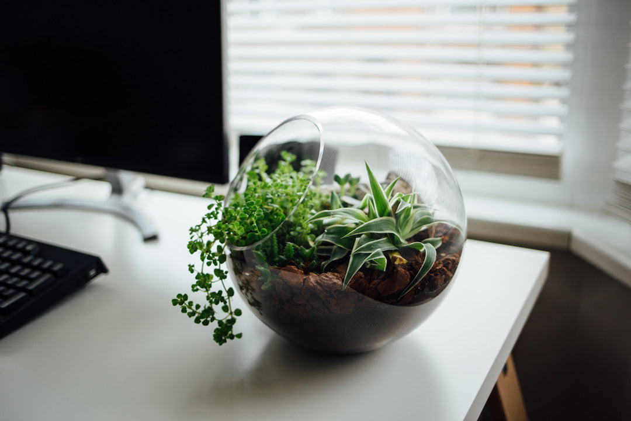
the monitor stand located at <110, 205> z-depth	105 centimeters
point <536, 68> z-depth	109 centimeters
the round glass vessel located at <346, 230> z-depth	59 centimeters
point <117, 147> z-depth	96 centimeters
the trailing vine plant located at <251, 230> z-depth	60 centimeters
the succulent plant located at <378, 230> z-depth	58 centimeters
